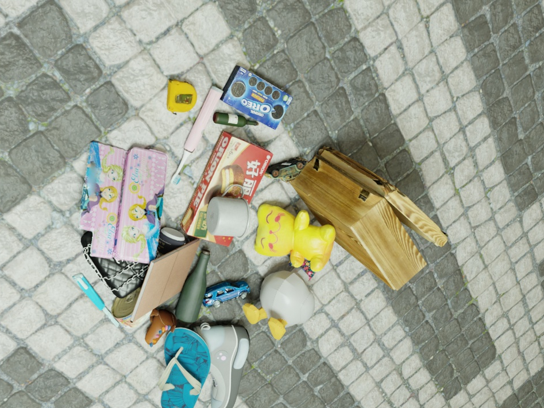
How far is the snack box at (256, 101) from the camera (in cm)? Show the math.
Edges: (227, 81), (284, 113)
Physical size ≈ 14.1 cm
Size in the image = √((284 − 227)² + (113 − 81)²) = 65 px
Focal length ≈ 530 px
Depth = focal length × physical size ÷ size in the image = 530 × 14.1 ÷ 65 = 115.0 cm
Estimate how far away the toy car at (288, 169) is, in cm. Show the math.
Edges: (265, 175), (307, 162)
Physical size ≈ 10.1 cm
Size in the image = √((307 − 265)² + (175 − 162)²) = 44 px
Depth = focal length × physical size ÷ size in the image = 530 × 10.1 ÷ 44 = 121.7 cm
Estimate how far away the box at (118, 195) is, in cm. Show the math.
Edges: (133, 147), (118, 260)
Physical size ≈ 22.5 cm
Size in the image = √((133 − 118)² + (260 − 147)²) = 114 px
Depth = focal length × physical size ÷ size in the image = 530 × 22.5 ÷ 114 = 104.6 cm
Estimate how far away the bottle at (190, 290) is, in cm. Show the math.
Edges: (205, 249), (183, 323)
Physical size ≈ 17.9 cm
Size in the image = √((205 − 183)² + (323 − 249)²) = 77 px
Depth = focal length × physical size ÷ size in the image = 530 × 17.9 ÷ 77 = 123.2 cm
